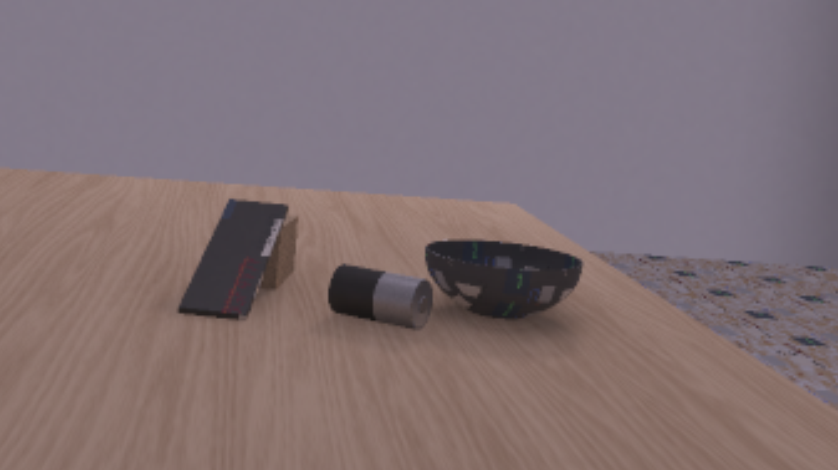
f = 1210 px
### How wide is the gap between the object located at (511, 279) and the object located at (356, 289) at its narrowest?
Roughly 1 inch.

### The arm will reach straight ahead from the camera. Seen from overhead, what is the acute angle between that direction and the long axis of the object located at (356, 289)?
Roughly 65°.

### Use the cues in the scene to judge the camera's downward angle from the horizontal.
Roughly 9°.

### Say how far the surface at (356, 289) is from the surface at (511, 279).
Roughly 4 inches.

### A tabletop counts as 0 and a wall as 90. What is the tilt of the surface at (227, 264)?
Roughly 23°.

